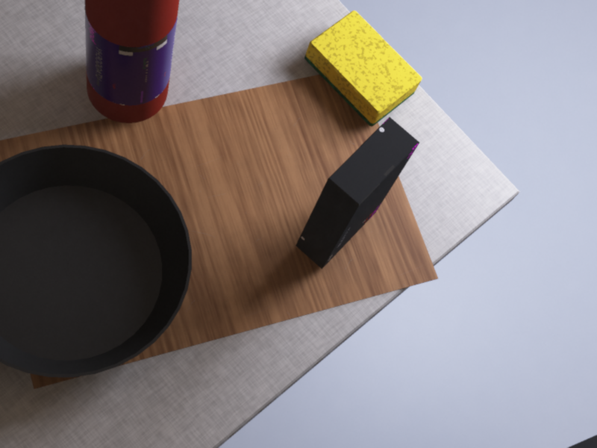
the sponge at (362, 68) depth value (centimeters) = 116
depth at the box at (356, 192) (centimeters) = 95
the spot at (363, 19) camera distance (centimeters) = 119
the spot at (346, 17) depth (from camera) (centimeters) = 119
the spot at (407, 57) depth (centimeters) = 200
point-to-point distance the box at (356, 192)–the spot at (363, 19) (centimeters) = 32
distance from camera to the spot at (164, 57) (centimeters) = 104
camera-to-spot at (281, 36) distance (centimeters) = 120
